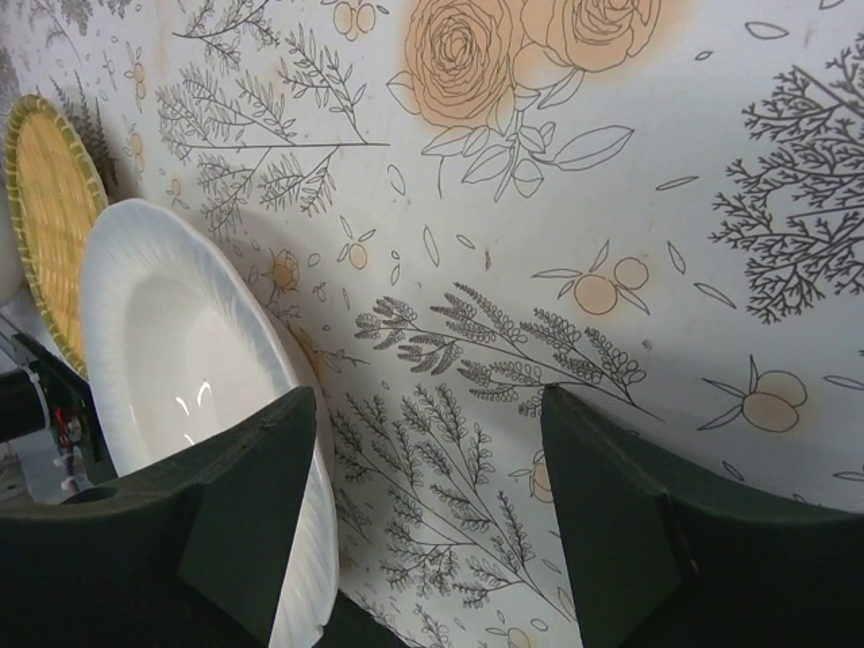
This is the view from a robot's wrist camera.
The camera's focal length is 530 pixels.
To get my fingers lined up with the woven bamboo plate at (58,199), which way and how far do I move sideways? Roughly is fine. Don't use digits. two hundred forty-six millimetres left
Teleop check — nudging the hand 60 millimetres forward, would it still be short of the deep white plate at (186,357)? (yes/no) yes
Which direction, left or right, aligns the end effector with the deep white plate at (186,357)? left
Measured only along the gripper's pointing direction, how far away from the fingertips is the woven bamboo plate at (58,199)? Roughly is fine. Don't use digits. two hundred five millimetres
